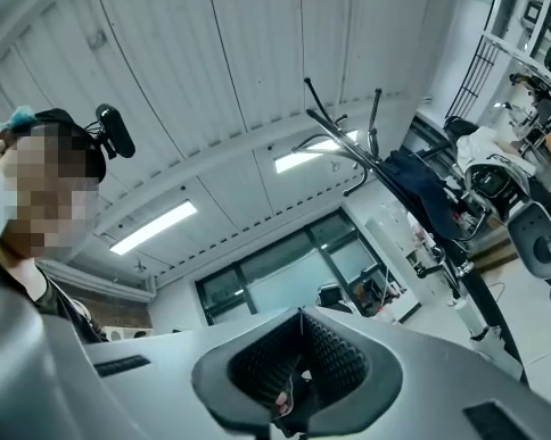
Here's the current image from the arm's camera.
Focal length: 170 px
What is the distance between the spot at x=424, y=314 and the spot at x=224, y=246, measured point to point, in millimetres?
Roughly 3748 mm in a straight line.
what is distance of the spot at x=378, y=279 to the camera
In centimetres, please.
The depth is 289.5 cm.
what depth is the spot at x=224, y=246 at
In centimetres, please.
It's roughly 327.4 cm from the lens.
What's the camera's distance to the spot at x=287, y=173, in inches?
Its depth is about 100.5 in.
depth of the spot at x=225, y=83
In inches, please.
It's 50.2 in away.
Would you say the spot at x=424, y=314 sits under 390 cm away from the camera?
Yes
